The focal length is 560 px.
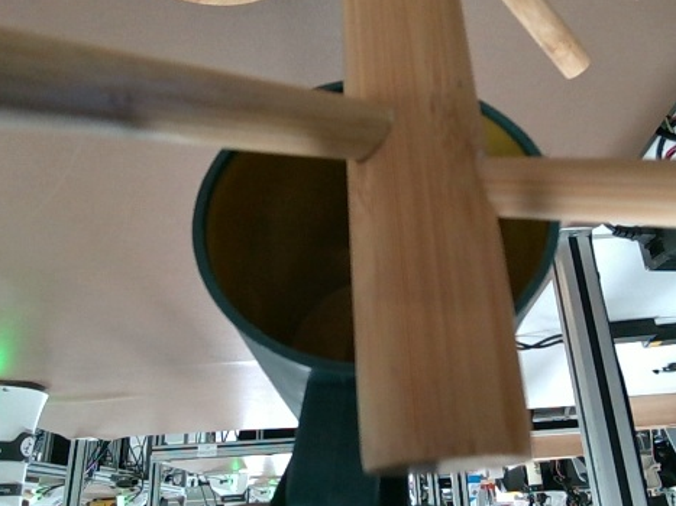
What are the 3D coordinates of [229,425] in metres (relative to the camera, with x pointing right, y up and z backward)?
(-0.327, -0.525, -1.698)

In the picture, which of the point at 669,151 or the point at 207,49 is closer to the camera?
the point at 207,49

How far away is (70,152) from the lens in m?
0.487

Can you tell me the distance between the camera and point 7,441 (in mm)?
1097

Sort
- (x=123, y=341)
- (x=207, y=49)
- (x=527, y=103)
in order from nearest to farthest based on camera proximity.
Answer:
(x=207, y=49) < (x=527, y=103) < (x=123, y=341)

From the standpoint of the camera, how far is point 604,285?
31.83 inches

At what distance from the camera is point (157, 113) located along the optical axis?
0.068 metres

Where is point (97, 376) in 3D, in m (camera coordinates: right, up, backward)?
(-0.470, -0.245, -1.124)

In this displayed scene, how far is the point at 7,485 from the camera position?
3.514 ft

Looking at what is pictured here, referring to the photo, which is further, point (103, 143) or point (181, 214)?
point (181, 214)

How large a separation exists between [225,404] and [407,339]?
1.415m

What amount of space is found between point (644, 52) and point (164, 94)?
0.428 m

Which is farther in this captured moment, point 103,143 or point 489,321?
point 103,143

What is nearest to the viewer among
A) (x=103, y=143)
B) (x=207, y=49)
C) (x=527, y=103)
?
(x=207, y=49)

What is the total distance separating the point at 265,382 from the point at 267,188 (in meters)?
1.128

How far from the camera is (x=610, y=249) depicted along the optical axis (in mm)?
693

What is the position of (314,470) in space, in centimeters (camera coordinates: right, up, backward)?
(-0.5, -4.3, -10.9)

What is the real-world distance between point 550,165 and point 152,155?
1.498 ft

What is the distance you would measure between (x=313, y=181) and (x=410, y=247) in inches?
3.26

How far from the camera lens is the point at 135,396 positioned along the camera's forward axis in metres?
1.295

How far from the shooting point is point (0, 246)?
631 millimetres

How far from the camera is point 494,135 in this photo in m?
0.135
